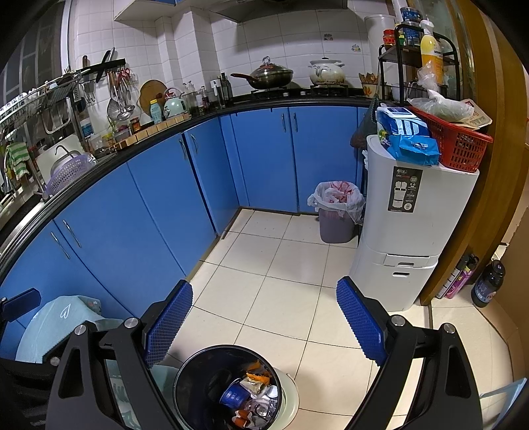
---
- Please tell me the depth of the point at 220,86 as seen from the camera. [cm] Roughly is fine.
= 128
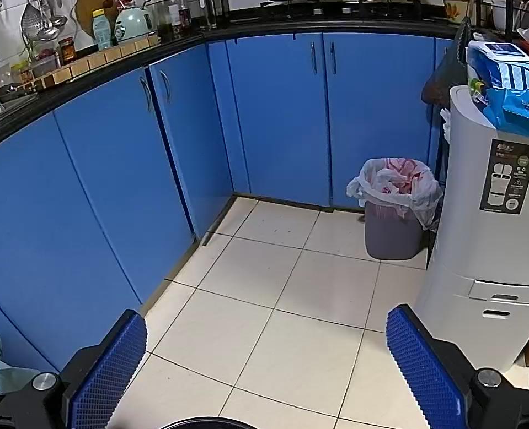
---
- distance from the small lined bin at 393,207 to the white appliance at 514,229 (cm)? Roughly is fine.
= 53
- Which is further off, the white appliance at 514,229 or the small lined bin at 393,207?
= small lined bin
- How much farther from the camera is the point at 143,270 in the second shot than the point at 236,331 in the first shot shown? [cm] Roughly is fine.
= 24
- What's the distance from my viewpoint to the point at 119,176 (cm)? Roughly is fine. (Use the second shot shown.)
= 90
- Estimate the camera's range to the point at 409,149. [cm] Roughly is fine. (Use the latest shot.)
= 112
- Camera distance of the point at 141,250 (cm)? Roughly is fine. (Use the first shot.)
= 76
